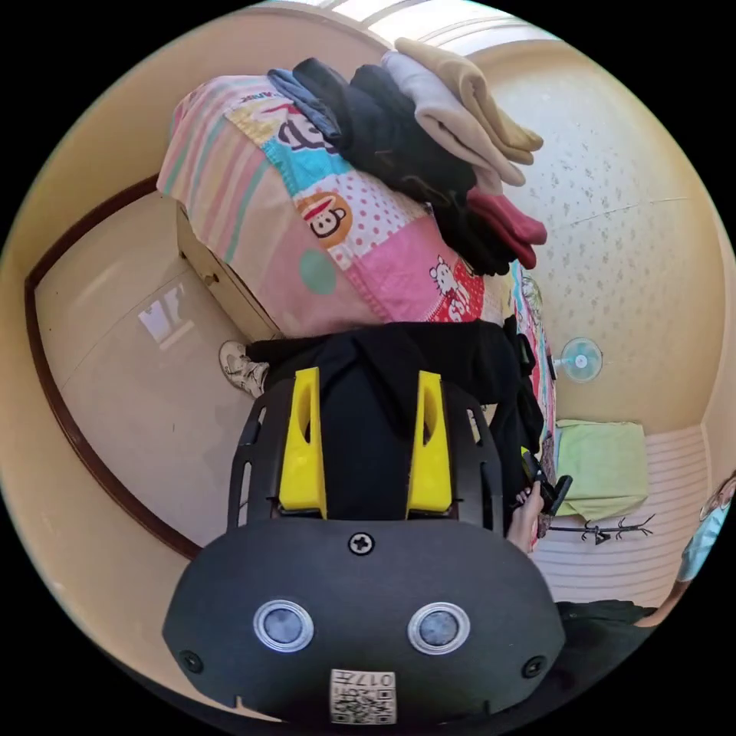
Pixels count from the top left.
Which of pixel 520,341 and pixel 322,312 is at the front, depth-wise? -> pixel 322,312
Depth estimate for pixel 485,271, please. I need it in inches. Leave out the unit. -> 17.7
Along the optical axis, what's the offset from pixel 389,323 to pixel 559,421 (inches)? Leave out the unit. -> 61.5
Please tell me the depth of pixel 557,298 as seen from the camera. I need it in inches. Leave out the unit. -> 47.6
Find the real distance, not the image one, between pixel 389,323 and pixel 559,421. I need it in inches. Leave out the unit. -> 104.4
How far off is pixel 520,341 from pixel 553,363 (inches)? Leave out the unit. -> 56.2
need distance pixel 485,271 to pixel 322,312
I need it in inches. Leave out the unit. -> 16.5
